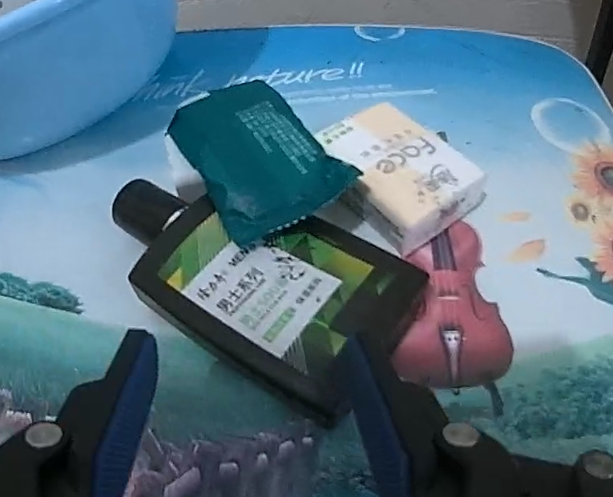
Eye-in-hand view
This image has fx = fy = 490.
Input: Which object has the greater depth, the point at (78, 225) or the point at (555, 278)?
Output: the point at (78, 225)
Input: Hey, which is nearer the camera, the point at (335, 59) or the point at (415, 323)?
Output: the point at (415, 323)
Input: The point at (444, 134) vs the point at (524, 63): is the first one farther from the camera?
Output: no
